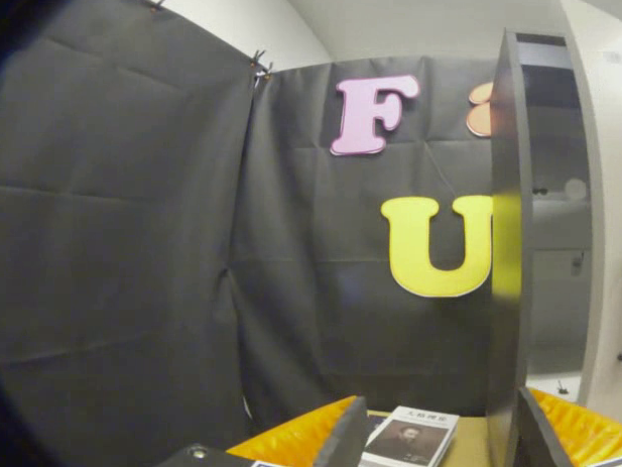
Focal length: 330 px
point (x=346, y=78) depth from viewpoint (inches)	43
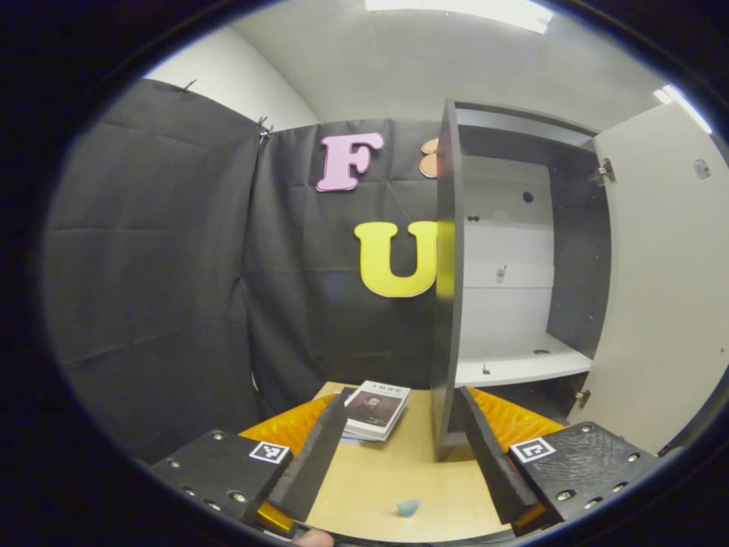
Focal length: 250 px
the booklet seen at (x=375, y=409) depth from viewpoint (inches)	24
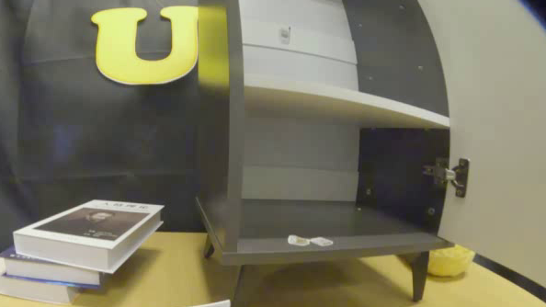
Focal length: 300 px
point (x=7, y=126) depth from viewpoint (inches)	22
